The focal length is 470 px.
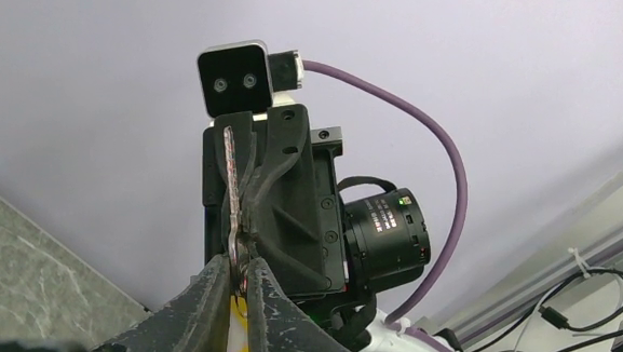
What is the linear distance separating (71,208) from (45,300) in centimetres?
16.9

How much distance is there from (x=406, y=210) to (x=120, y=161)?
1.743 ft

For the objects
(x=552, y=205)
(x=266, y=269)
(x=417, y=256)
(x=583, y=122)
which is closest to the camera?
(x=266, y=269)

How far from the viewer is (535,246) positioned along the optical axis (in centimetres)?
75.9

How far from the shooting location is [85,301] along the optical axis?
67.9cm

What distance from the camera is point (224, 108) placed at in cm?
28.6

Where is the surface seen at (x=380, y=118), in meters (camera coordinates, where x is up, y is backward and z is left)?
(0.081, -0.687, -0.096)

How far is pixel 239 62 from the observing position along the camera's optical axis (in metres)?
0.278

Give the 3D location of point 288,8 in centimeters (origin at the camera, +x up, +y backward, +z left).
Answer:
(21.5, -61.5, 3.1)

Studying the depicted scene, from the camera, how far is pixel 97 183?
71.9 cm

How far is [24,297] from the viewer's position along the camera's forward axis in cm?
60.9

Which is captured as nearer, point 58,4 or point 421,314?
point 58,4

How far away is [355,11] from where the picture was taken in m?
0.631

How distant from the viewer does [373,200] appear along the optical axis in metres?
0.327

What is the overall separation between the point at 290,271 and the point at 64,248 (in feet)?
2.169

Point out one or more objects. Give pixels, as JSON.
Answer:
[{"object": "grey metal blade", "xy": [232, 191]}, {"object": "yellow tag", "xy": [238, 323]}]

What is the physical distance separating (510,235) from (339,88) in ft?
1.159

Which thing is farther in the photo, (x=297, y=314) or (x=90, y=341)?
(x=90, y=341)
